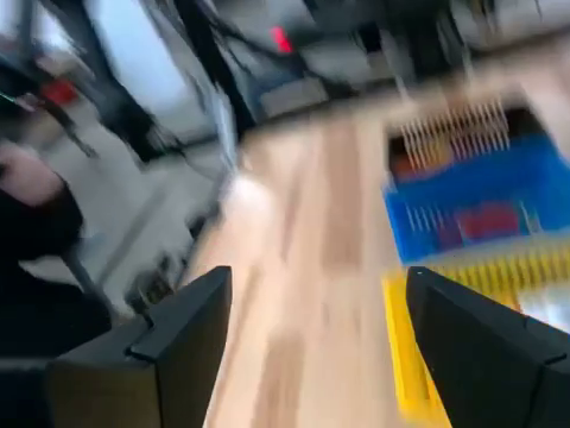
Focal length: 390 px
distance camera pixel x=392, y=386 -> around 294 millimetres
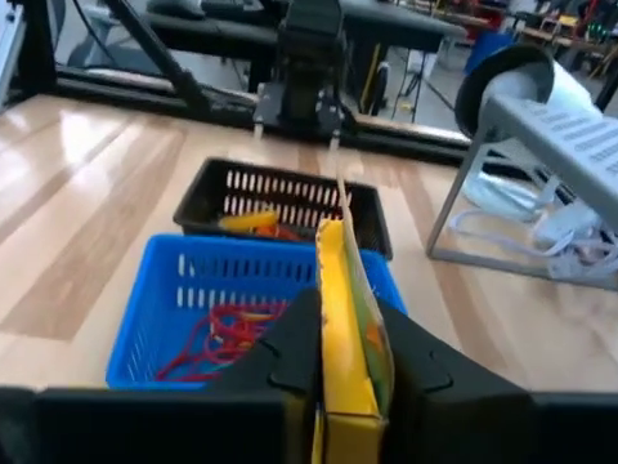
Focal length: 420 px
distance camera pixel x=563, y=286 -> around 409 millimetres
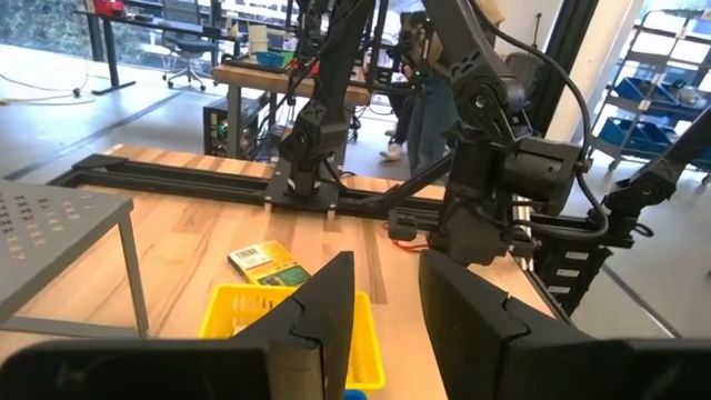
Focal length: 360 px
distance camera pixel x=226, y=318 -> around 355 millimetres
